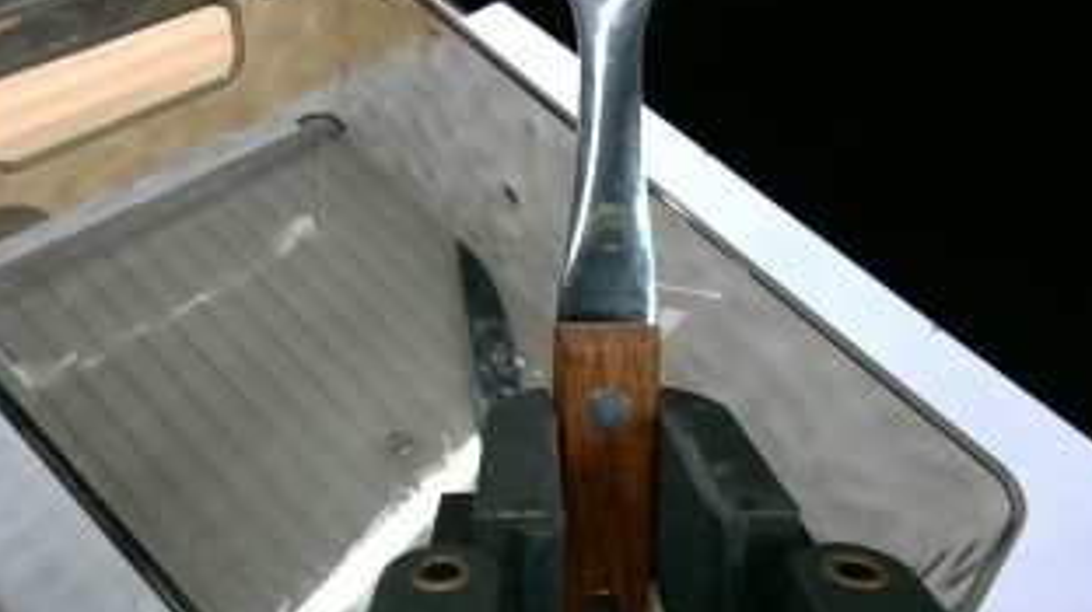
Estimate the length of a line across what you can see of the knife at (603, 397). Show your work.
Physical size ≈ 1.2 cm
Opposite edges: (553, 397), (655, 399)
Size in the image = sqrt((655 - 553)^2 + (399 - 397)^2) = 102 px
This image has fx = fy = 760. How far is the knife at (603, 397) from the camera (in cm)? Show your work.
Depth = focal length * physical size / size in the image = 760 * 1.2 / 102 = 8.9 cm
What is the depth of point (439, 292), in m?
0.266
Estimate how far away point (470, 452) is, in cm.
23.7
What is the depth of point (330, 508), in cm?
21.9
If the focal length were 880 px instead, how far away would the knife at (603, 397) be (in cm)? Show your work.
Depth = focal length * physical size / size in the image = 880 * 1.2 / 102 = 10.4 cm
